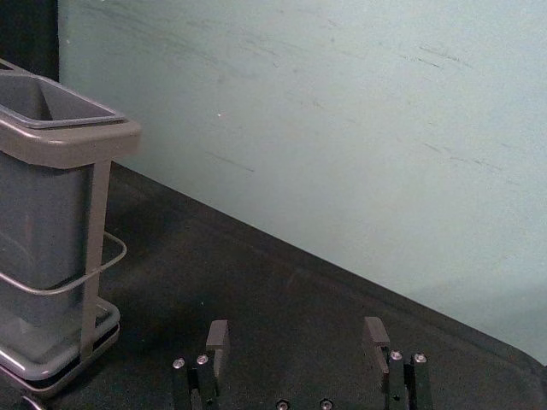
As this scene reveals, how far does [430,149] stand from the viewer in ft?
2.070

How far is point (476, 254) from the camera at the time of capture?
2.232ft

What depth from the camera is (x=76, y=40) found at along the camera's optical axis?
2.556 feet

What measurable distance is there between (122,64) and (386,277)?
2.540ft

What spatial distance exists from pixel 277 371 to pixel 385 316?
0.507ft

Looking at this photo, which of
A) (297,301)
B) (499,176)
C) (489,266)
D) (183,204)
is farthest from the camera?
(489,266)

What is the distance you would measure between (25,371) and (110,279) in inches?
4.60

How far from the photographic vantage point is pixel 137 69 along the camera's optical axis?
75.9 centimetres

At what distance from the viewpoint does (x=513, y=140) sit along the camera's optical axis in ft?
1.913

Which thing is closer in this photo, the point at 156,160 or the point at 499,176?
the point at 499,176

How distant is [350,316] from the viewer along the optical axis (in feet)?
1.189

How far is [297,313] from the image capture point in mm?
345

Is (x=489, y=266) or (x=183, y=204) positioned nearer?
(x=183, y=204)

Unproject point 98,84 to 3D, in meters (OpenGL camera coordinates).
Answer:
(-0.421, 0.294, -0.806)

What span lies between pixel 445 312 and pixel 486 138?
1.289 ft

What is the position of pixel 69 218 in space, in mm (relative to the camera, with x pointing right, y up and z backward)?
(-100, -6, -165)

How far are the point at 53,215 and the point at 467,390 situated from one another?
0.384 meters

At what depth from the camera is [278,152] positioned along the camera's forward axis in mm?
730

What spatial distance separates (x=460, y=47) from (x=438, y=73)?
1.89 inches

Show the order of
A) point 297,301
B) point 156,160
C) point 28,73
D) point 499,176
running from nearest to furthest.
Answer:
point 28,73 < point 297,301 < point 499,176 < point 156,160

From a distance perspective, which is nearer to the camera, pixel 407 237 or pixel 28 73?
pixel 28 73

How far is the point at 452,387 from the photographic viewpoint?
1.067 ft

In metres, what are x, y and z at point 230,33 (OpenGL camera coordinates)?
(-0.085, 0.342, -0.665)
